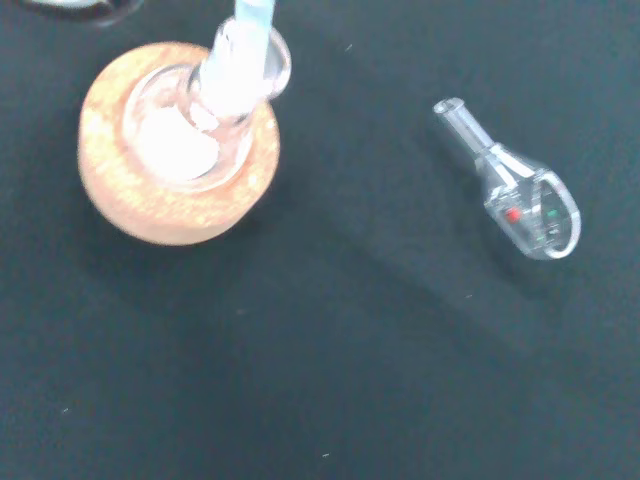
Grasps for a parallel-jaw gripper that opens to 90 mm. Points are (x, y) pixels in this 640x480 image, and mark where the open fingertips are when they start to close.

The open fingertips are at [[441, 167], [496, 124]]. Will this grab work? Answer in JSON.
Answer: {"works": true}

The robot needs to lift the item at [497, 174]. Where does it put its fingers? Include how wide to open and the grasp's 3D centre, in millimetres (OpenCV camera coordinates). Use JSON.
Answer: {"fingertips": [[490, 229], [528, 148]], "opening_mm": 60, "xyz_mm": [104, -30, 342]}

